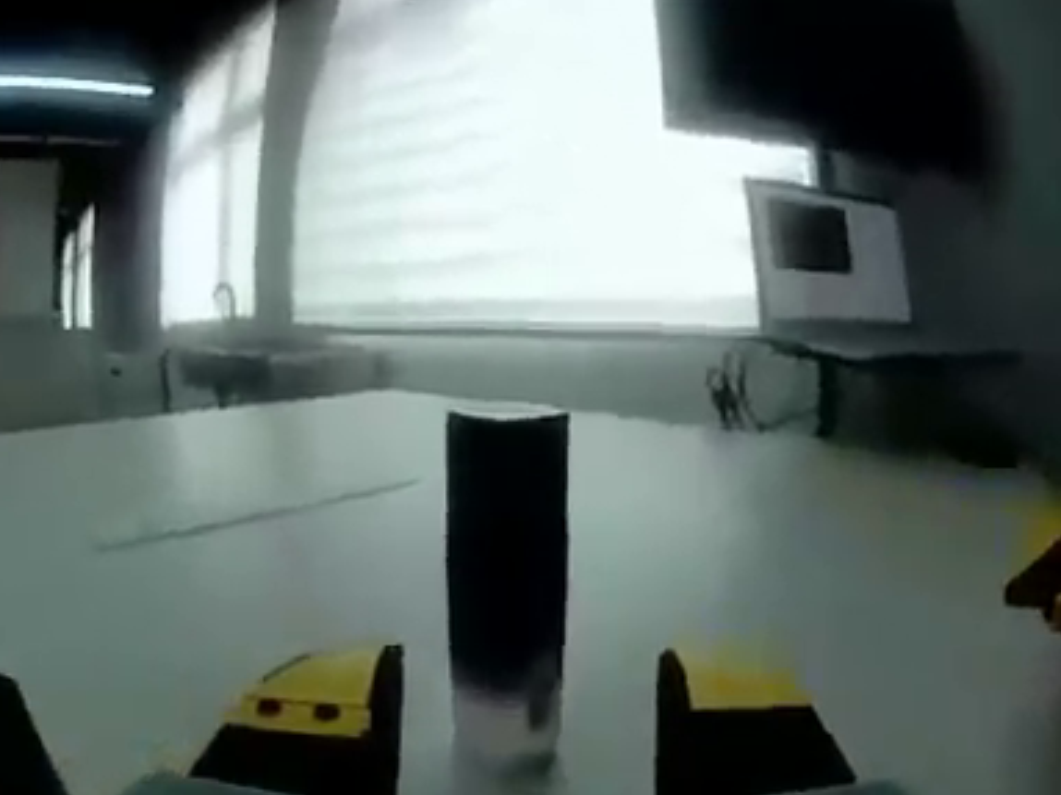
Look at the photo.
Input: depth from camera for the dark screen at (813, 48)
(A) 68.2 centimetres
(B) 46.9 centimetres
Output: (A) 68.2 centimetres
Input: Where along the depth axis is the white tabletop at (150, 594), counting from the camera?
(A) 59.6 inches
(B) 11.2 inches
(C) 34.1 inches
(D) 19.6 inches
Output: (B) 11.2 inches
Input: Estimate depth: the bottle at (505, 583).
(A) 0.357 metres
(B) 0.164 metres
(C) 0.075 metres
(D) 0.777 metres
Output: (B) 0.164 metres
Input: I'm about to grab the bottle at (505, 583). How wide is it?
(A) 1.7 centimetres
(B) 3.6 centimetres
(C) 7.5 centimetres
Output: (B) 3.6 centimetres
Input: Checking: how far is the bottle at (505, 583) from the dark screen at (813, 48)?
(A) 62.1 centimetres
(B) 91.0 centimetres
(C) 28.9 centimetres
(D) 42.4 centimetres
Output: (B) 91.0 centimetres
